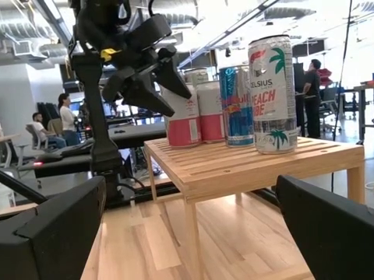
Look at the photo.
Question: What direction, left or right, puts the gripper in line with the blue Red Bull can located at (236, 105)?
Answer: right

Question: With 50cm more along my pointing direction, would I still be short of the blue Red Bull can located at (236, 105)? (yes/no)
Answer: no

